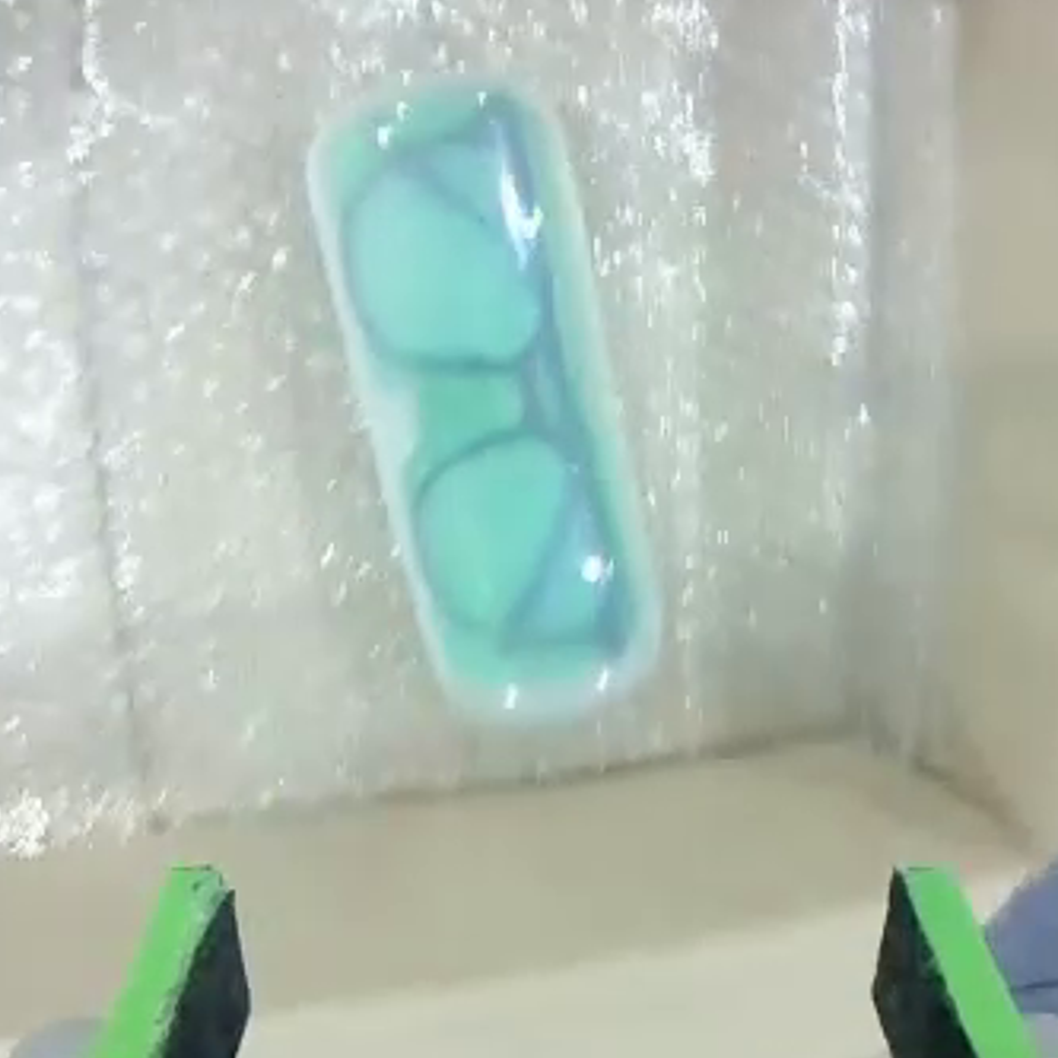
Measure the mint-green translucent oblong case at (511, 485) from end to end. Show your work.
Real span ≈ 16.3 cm
Edges: (418, 91), (566, 715)
Apparent span = sqrt((566 - 418)^2 + (715 - 91)^2) = 641 px
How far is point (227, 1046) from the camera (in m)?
0.121
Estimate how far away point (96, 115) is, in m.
0.242
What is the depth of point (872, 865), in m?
0.280
